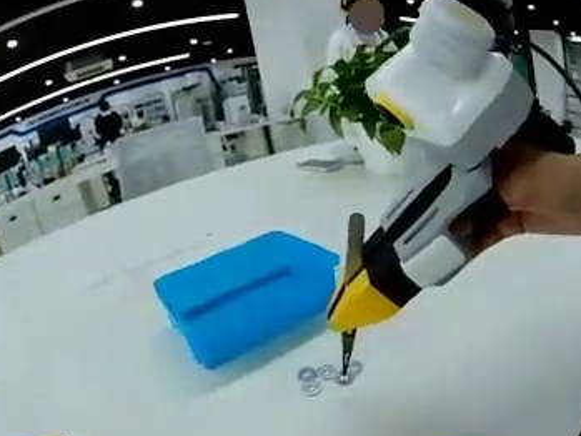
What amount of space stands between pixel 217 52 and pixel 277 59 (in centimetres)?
212.2

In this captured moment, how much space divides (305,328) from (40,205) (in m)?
2.40

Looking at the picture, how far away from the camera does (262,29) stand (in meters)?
3.40

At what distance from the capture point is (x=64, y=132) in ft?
13.91

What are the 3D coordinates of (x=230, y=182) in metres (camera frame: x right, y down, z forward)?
(-0.166, -0.102, 0.974)

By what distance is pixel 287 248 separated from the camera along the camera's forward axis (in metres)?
0.43

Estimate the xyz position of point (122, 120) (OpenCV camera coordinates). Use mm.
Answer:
(-2355, -1483, 4516)

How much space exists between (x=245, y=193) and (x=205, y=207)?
100mm

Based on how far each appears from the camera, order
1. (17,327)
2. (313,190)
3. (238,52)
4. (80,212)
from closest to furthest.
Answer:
(17,327)
(313,190)
(80,212)
(238,52)

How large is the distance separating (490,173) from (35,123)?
5.62 metres

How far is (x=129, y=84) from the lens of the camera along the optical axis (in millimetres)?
4513

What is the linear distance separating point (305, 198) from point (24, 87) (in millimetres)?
5351

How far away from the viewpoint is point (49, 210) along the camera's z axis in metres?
2.02

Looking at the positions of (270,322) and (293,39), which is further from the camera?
(293,39)

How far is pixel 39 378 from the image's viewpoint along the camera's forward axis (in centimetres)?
29.4

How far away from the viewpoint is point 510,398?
8.06 inches

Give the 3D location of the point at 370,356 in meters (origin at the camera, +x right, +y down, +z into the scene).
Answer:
(0.071, 0.118, 0.280)

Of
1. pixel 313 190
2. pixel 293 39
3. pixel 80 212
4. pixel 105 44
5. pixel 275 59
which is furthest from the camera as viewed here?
pixel 105 44

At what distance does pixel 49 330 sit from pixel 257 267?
0.31 meters

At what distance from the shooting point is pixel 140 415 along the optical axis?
0.798 ft

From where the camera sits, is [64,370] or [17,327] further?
[17,327]

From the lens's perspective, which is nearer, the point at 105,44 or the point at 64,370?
the point at 64,370

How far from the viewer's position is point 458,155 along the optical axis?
0.15 metres
